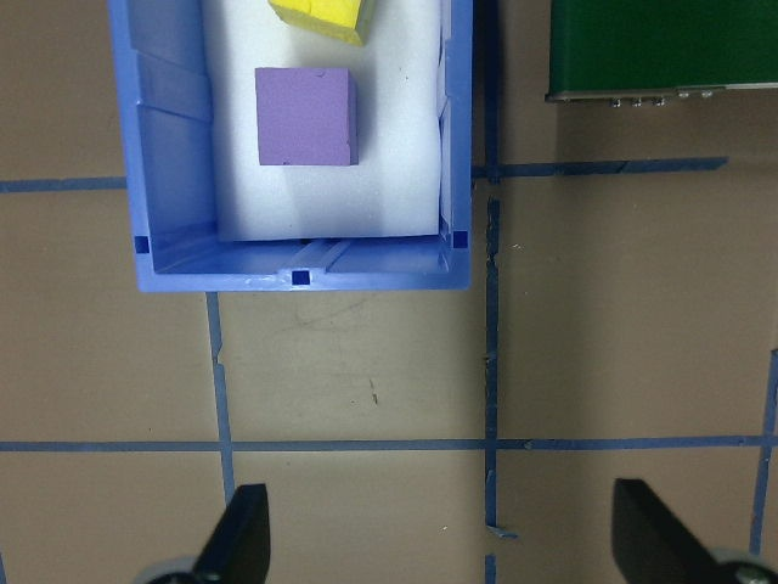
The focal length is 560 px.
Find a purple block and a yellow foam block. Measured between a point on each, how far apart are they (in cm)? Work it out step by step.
Purple block: pixel (306, 106), depth ≈ 36.2 cm
Yellow foam block: pixel (338, 18), depth ≈ 35.1 cm
Difference across the image ≈ 5.5 cm
Depth difference = 36.2 - 35.1 = 1.1 cm
Total distance = sqrt(difference across the image^2 + depth difference^2) = sqrt(5.5^2 + 1.1^2) = 5.6 cm
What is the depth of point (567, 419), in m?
0.49
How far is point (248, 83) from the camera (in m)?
0.42
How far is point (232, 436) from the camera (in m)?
0.52
